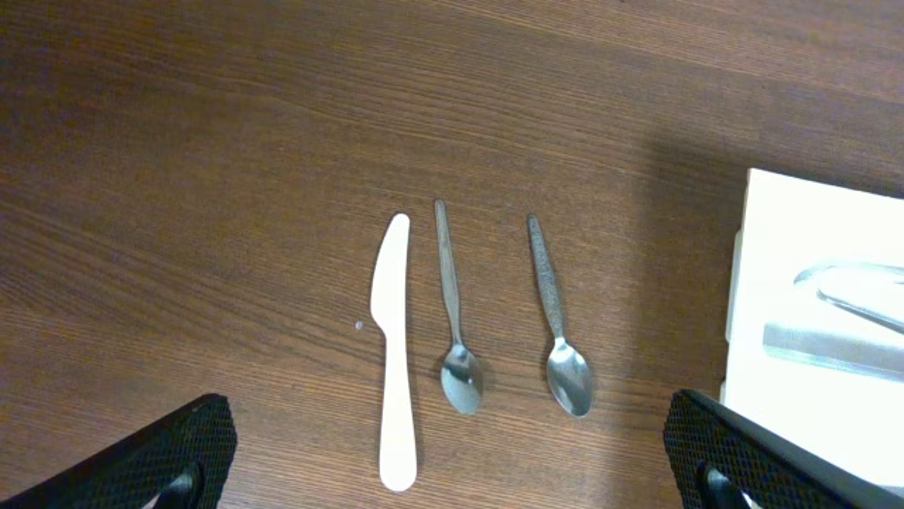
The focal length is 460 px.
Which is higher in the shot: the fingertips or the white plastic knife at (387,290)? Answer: the white plastic knife at (387,290)
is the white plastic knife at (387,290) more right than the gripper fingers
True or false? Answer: false
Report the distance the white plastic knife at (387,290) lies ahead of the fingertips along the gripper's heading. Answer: 193mm
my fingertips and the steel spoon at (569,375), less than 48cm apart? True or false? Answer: true
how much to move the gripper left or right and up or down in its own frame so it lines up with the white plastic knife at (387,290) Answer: 43mm to the left and 83mm down
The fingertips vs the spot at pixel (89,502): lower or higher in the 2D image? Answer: higher
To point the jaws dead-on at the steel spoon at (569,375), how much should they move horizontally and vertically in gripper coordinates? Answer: 76mm to the right and 128mm down
